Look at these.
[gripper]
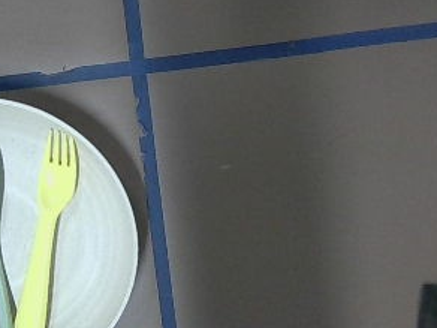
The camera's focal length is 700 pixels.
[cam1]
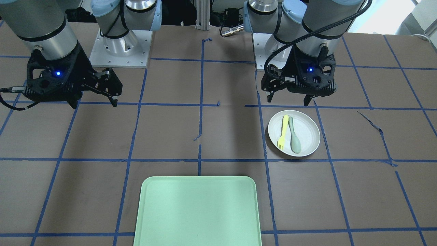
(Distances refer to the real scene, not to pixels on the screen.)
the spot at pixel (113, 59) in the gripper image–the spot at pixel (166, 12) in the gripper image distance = 5 centimetres
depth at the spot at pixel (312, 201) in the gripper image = 48 centimetres
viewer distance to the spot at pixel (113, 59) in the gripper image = 45 centimetres
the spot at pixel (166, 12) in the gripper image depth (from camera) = 44 centimetres
